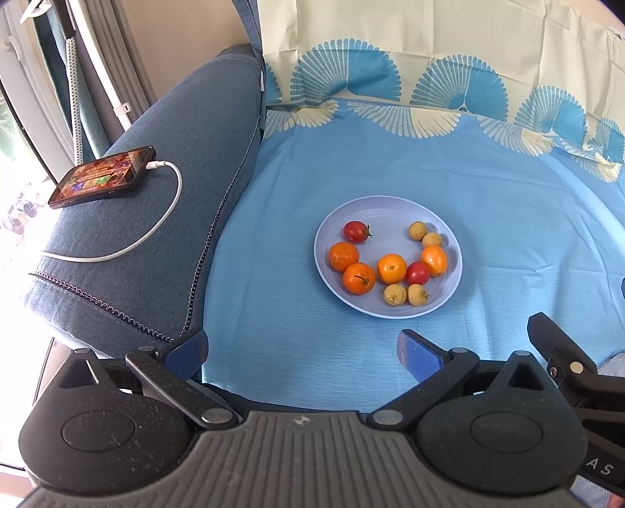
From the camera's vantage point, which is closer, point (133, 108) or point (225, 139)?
point (225, 139)

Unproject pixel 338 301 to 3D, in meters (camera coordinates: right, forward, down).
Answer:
(0.041, 0.346, 0.048)

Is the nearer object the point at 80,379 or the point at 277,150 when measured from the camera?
the point at 80,379

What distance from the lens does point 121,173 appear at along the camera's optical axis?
0.885ft

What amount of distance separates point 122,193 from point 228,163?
0.673ft

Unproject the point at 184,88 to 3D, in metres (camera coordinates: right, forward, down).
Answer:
(-0.231, 0.449, -0.331)

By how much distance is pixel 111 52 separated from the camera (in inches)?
21.78

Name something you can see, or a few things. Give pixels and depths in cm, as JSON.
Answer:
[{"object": "blue plate", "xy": [440, 291], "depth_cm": 33.0}, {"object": "cloth-covered sofa seat", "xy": [297, 344], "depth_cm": 31.9}]

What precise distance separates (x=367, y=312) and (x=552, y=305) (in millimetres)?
282

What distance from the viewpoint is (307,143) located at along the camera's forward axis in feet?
1.78

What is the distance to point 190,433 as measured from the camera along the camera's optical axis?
0.05 metres

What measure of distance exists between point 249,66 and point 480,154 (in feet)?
1.78

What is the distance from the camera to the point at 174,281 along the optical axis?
11.76 inches

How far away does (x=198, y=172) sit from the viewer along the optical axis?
357 millimetres

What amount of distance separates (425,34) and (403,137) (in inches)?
10.70

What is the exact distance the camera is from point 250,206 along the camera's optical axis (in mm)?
434

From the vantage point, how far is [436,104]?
0.57 metres

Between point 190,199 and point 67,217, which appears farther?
point 190,199
